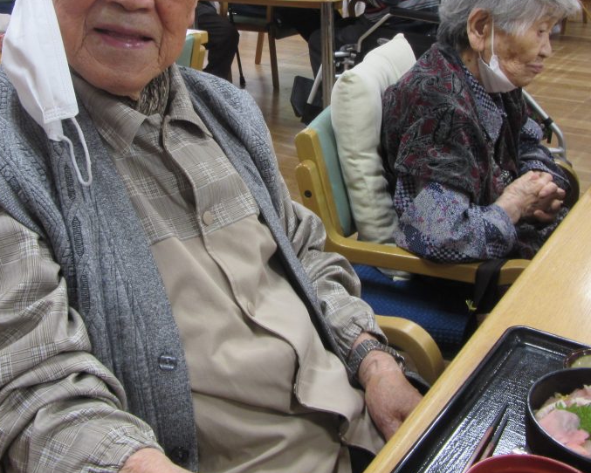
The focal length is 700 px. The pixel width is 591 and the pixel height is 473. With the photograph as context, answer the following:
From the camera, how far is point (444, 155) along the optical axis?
144 centimetres

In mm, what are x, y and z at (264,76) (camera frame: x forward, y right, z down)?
(5385, -234, -1235)

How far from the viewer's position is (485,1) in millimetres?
1486

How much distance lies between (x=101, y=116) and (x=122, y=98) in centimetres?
5

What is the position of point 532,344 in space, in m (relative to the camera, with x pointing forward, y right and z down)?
(0.90, 0.31, 0.14)

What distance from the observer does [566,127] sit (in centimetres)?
402

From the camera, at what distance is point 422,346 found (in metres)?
1.24

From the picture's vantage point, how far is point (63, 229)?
2.77 ft

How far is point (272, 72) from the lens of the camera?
196 inches

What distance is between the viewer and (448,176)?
142cm

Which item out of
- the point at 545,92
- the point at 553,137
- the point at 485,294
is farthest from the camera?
the point at 545,92

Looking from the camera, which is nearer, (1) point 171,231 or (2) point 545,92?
(1) point 171,231

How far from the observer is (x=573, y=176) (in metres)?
1.90

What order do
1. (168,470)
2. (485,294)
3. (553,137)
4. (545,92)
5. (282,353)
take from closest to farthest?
(168,470) → (282,353) → (485,294) → (553,137) → (545,92)

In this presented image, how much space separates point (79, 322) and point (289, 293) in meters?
0.39

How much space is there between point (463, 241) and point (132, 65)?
2.51ft

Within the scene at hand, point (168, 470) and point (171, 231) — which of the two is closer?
point (168, 470)

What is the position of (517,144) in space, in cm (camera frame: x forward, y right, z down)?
(177, 57, -24)

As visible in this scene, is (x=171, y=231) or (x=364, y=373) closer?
(x=171, y=231)

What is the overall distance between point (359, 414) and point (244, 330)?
25 centimetres

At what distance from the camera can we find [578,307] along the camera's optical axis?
0.98m

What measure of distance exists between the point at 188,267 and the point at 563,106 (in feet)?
13.2

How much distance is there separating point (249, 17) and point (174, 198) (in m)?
4.13
